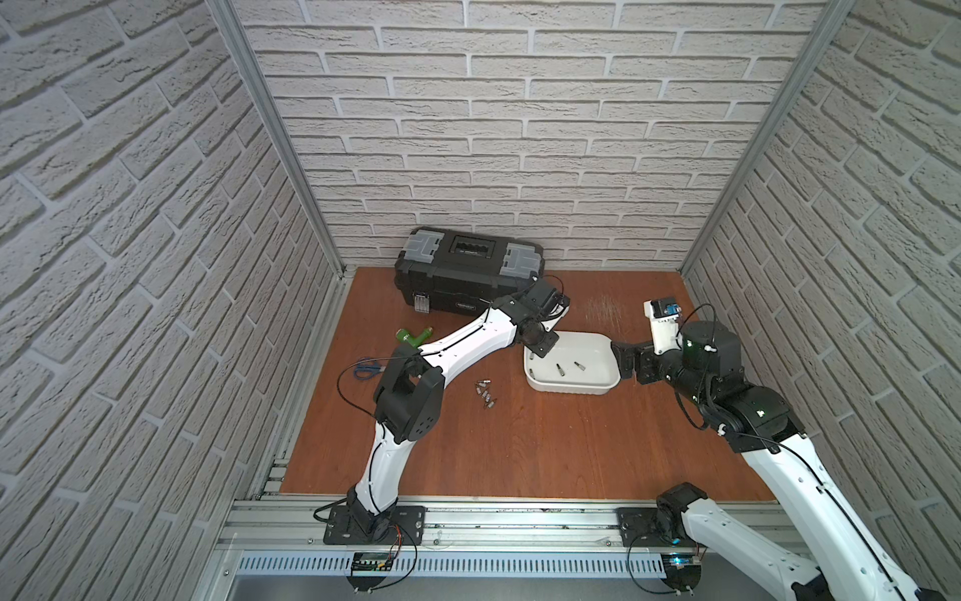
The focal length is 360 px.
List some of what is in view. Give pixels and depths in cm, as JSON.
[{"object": "black plastic toolbox", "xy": [474, 270], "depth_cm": 98.2}]
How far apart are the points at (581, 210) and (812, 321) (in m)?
0.61
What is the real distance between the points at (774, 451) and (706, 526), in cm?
26.0
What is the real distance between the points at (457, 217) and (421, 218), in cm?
11.1
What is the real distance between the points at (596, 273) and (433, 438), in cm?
74.4
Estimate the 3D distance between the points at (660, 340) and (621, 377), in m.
0.09
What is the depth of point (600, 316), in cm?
110.6
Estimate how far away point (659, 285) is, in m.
1.20
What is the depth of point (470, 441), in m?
0.87
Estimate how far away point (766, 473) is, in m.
0.44
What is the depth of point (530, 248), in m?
1.03
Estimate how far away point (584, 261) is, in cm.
124.8
